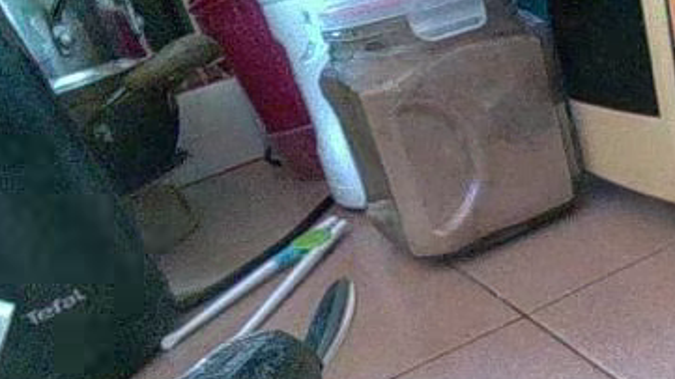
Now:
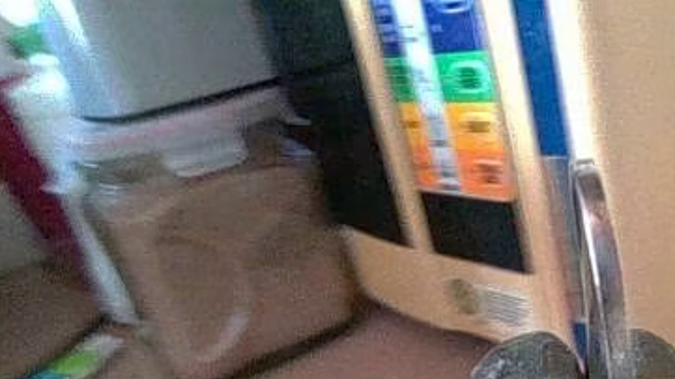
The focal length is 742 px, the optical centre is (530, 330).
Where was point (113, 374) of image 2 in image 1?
[344, 251]
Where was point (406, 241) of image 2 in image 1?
[653, 108]
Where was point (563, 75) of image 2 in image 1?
out of view
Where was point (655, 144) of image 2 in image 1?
out of view
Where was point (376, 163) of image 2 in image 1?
[626, 22]
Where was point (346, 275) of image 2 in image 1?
[572, 154]
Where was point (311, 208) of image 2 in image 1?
[545, 79]
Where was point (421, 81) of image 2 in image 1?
out of view
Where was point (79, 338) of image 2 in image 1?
[309, 220]
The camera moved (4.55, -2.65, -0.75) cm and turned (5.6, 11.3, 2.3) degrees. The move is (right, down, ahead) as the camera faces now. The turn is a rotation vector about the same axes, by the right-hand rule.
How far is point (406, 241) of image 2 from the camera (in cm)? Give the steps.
Same point in image 1: (653, 108)
Lens distortion: small
With the camera's turn undone = (653, 108) rotated by (-5.6, -11.3, -2.3) degrees = (497, 186)
Parallax in x = 497 − 406 = 91 px
Pixels from centre = 497 − 530 = -33 px
Depth = (focal length × move right − pixels from centre × move ahead) ÷ parallax = (742 × 4.55 − (-33) × (-0.75)) ÷ 91 = (3376.1 − 24.75) ÷ 91 = 3351.35 ÷ 91 = 36.8 cm
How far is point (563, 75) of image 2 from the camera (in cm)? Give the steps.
Same point in image 1: out of view, so can't triangulate
Depth by eye ≈ 25.1 cm
